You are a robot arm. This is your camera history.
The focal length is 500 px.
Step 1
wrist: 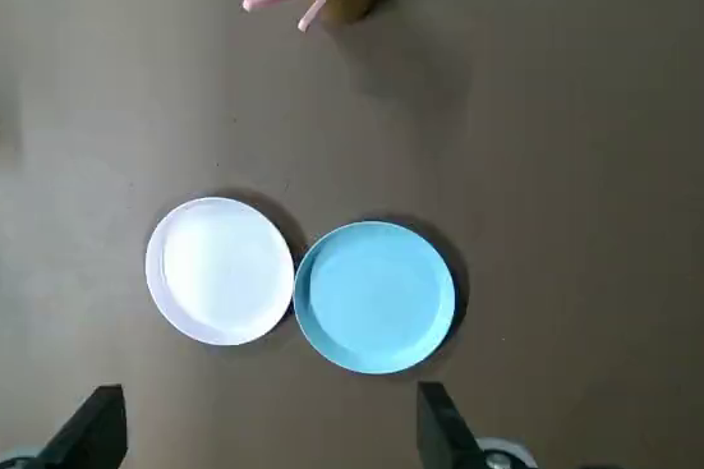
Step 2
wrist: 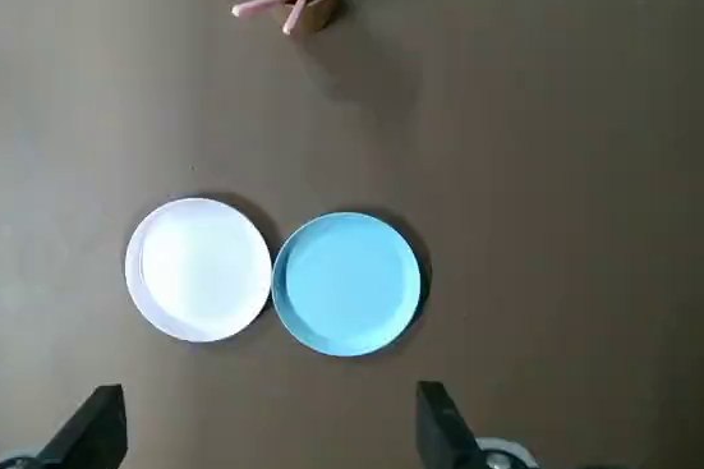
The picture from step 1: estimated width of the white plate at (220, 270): 186 mm.
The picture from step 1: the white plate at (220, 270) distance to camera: 604 mm.
